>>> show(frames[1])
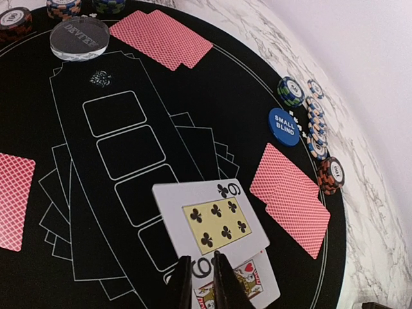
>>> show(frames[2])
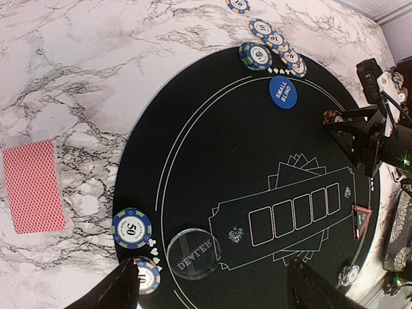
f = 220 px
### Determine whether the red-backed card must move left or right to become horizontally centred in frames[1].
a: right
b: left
a

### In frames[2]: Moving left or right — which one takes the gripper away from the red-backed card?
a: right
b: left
a

